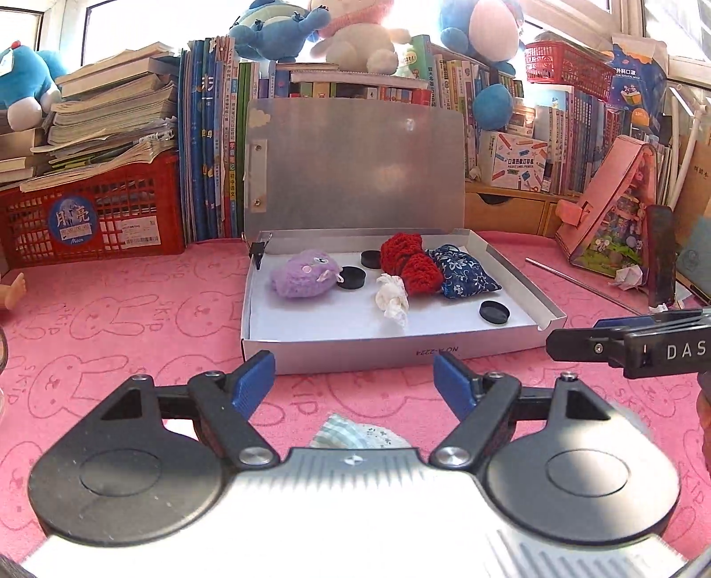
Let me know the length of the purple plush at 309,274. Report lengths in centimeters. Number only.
7
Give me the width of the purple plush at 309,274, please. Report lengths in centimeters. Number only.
5
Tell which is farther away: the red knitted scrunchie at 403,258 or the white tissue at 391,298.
red knitted scrunchie
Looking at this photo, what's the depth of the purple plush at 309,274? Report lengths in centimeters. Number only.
32
